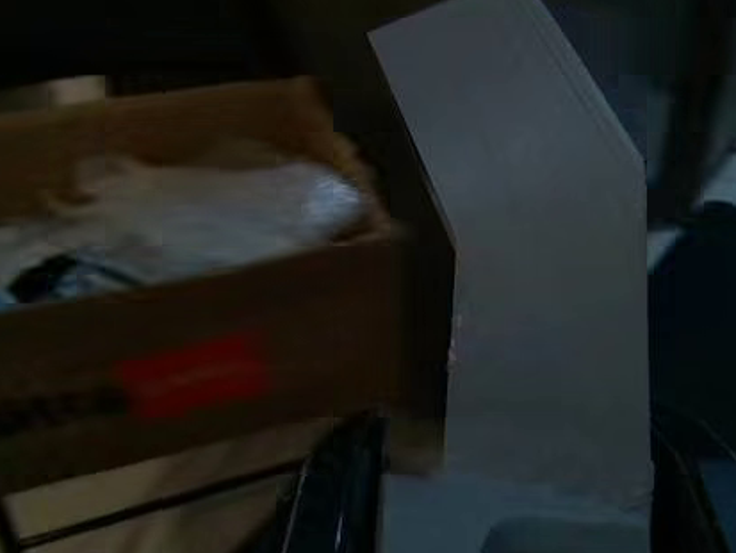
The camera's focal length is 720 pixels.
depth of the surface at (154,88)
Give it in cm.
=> 85.7 centimeters
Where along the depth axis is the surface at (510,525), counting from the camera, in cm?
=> 7.2 centimeters
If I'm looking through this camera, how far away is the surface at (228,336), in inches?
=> 20.7 inches
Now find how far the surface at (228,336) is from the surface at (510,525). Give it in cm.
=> 46.8 centimeters
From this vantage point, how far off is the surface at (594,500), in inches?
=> 3.0 inches
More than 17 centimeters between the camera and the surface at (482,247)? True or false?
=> false
